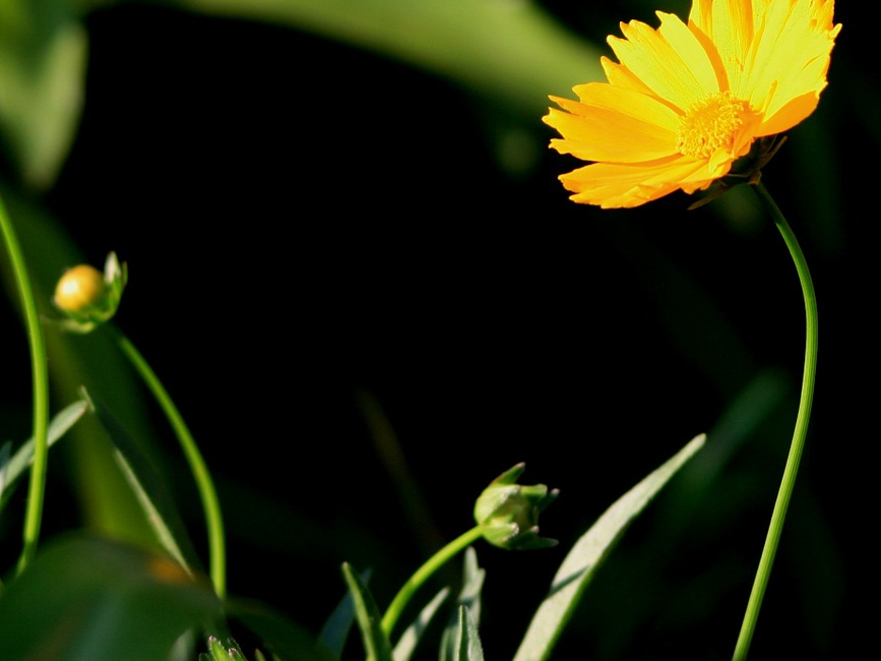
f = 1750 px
1. Roughly how far is the green stem segment at (26, 309) from the yellow disc florets at (711, 125) in the actual scene?
0.114 meters
2. Decide: the yellow disc florets or the flower head, larger in actual size.
the flower head
3. Looking at this photo, what's the depth of the flower petal at (633, 182)?
0.287 meters
4. real length of the flower petal at (633, 182)?
0.024 meters
5. How distant is the flower petal at (633, 182) from the flower head at (696, 93)?
0.022 meters
